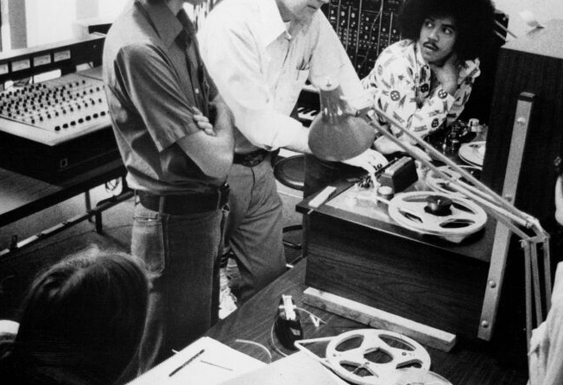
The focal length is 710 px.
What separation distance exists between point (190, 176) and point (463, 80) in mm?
1531

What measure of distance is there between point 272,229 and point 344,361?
0.89 meters

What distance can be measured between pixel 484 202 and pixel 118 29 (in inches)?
36.4

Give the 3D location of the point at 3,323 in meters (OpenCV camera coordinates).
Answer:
(-0.40, 0.19, 1.04)

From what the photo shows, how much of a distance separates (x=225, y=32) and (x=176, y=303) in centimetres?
78

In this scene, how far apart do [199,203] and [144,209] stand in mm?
143

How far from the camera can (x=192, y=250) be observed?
1.93 meters

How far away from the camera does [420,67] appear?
278cm

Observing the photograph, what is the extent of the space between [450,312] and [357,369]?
254mm

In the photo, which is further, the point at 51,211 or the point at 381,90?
the point at 51,211

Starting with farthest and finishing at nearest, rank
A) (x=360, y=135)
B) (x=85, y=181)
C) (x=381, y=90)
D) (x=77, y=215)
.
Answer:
(x=77, y=215) → (x=381, y=90) → (x=85, y=181) → (x=360, y=135)

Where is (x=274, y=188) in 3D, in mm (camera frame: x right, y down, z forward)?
(-23, -13, 2292)

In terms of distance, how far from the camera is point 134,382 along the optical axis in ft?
4.51

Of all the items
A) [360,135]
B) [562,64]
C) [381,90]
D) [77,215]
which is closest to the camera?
[562,64]

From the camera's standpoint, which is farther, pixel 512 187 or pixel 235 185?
pixel 235 185

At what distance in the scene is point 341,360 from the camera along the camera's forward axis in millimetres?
1449

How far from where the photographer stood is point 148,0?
5.44ft

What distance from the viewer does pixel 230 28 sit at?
204cm

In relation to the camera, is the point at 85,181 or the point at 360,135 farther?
the point at 85,181

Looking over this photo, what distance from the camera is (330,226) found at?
5.40 ft

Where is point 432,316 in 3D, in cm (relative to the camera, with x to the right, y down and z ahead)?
(33, 27, 155)

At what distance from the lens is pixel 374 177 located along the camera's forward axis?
71.2 inches

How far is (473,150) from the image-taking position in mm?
2453
